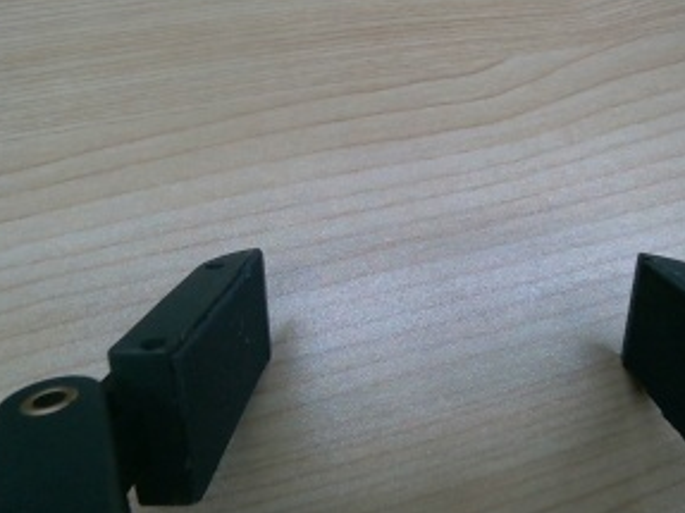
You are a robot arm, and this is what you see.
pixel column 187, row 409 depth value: 0.065 m
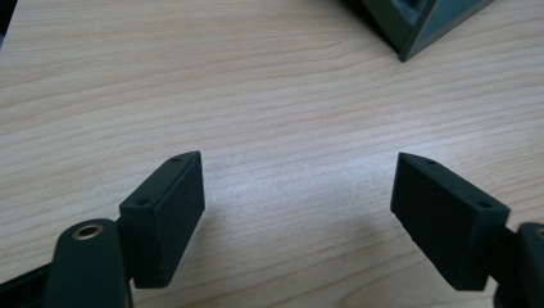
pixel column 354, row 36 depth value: 0.169 m
